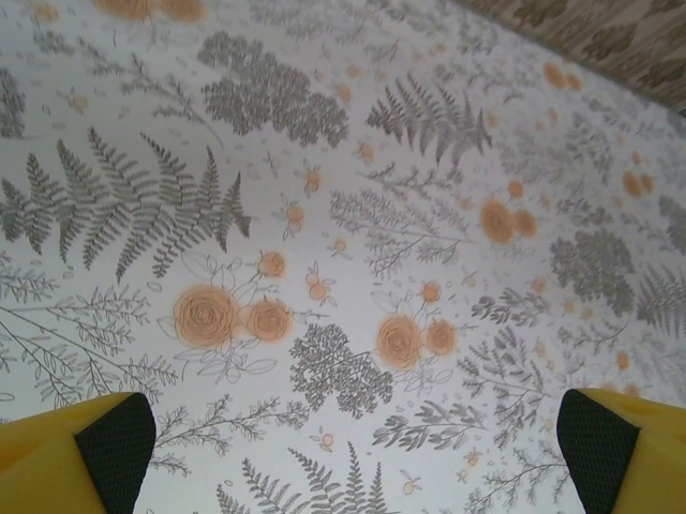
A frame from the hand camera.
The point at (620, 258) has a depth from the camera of 50.1 cm.
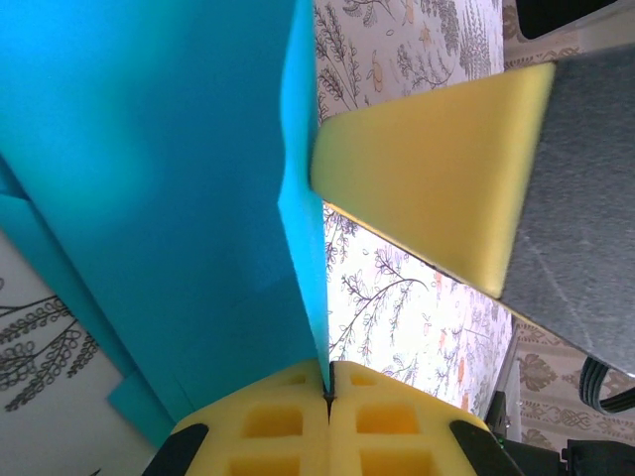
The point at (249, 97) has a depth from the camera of 8.9 cm.
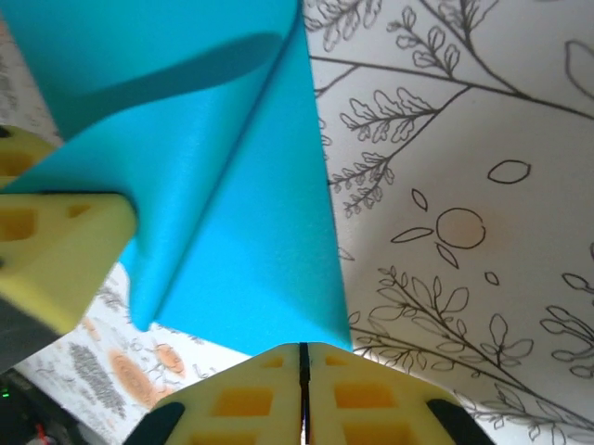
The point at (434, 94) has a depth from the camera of 6.3 cm.
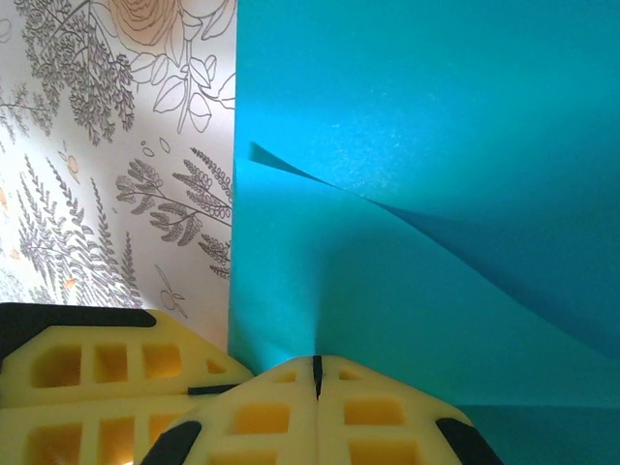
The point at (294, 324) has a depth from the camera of 9.5 cm.
